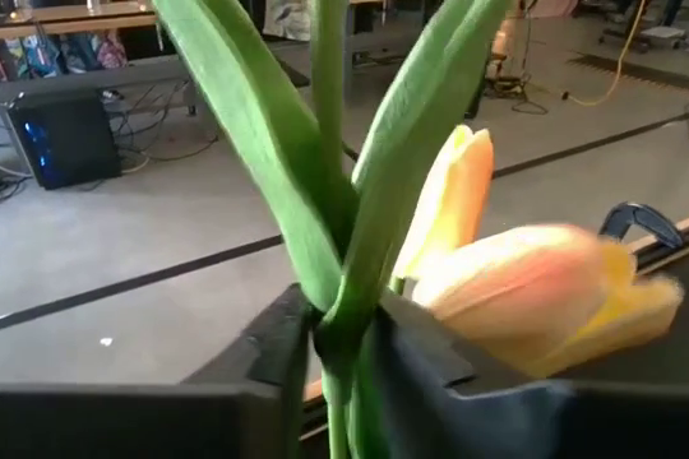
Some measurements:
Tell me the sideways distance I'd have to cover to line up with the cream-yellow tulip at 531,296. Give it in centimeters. 4.6 centimetres right
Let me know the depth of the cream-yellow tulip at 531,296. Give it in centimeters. About 10.2 centimetres
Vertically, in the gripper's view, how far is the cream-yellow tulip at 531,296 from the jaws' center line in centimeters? 0.6 centimetres up
